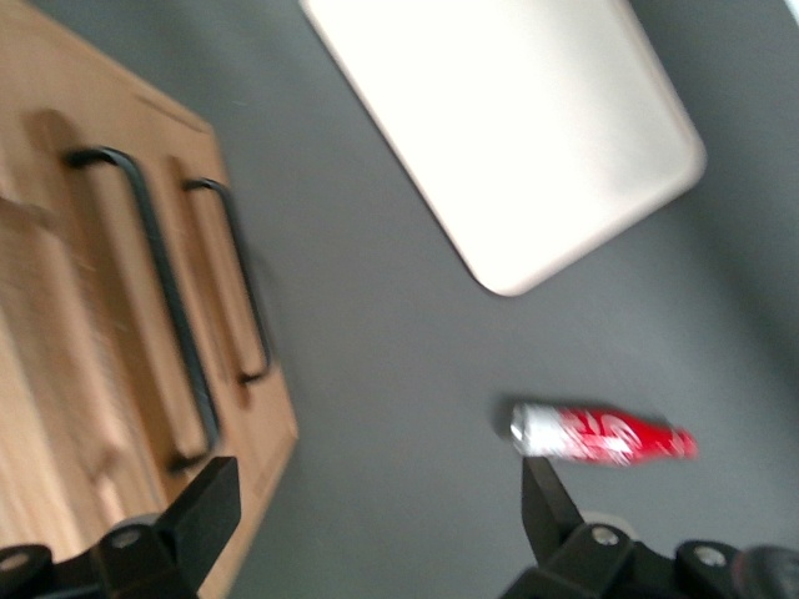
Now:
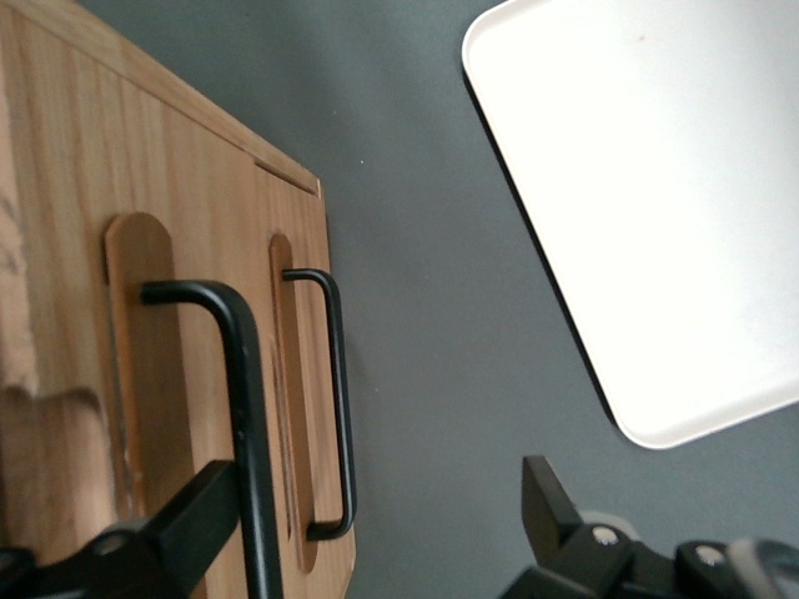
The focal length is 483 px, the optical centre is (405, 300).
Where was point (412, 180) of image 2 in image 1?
[283, 112]
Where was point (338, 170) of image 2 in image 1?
[219, 113]
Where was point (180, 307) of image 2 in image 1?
[92, 183]
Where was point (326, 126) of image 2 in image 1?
[201, 77]
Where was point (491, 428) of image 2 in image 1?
[385, 304]
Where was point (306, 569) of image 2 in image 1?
[245, 407]
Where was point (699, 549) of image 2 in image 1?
on the gripper
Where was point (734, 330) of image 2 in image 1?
[555, 191]
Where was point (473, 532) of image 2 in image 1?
[388, 390]
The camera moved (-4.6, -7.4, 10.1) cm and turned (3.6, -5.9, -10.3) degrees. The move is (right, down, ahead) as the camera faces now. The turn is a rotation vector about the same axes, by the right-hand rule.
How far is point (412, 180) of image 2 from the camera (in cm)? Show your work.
Same point in image 1: (283, 112)
Lens distortion: small
With the camera's turn undone = (283, 112) rotated by (-3.6, 5.9, 10.3) degrees = (368, 135)
Shift in y = 135 − 180 = -45 px
Pixels from centre = 135 − 300 = -165 px
Depth = (focal length × move down − pixels from centre × move ahead) ÷ shift = (483 × (-7.4) − (-165) × 10.1) ÷ (-45) = (-3574.2 − (-1666.5)) ÷ (-45) = -1907.7 ÷ (-45) = 42.4 cm
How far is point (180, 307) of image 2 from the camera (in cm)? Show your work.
Same point in image 1: (92, 183)
Lens distortion: small
With the camera's turn undone = (92, 183) rotated by (-3.6, 5.9, 10.3) degrees = (183, 174)
Shift in y = 174 − 307 = -133 px
Pixels from centre = 174 − 300 = -126 px
Depth = (focal length × move down − pixels from centre × move ahead) ÷ shift = (483 × (-7.4) − (-126) × 10.1) ÷ (-133) = (-3574.2 − (-1272.6)) ÷ (-133) = -2301.6 ÷ (-133) = 17.3 cm
